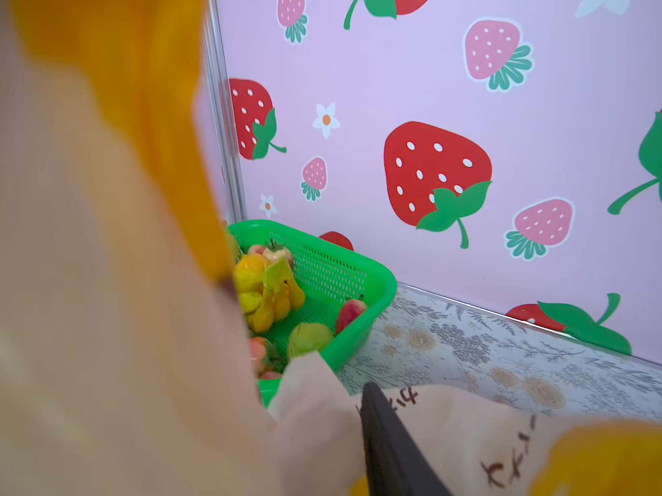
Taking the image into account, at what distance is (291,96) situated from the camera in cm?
56.9

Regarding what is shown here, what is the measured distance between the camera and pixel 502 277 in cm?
48.9

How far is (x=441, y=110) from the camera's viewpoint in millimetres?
446

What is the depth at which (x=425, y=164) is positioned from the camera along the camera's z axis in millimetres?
488

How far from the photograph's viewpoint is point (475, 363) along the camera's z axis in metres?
0.397

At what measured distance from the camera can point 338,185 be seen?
1.937ft

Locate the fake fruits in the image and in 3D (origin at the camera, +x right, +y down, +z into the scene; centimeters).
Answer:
(267, 296), at (-8.9, 6.3, 38.0)

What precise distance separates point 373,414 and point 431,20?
19.80 inches

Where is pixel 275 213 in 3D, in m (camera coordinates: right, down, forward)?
(-0.148, -0.084, 0.713)

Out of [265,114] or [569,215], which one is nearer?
[569,215]

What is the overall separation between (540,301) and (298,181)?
0.498m

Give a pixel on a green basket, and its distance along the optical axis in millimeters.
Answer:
(354, 274), 454 millimeters

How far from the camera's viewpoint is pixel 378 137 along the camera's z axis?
512 millimetres

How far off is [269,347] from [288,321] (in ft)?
0.344

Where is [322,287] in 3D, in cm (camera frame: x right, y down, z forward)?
(-1.7, 6.6, 50.1)

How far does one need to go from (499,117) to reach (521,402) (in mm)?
354

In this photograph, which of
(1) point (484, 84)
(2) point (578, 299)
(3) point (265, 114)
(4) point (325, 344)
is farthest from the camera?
(3) point (265, 114)

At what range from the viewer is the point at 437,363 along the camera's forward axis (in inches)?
15.67

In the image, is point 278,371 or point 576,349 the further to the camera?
point 576,349
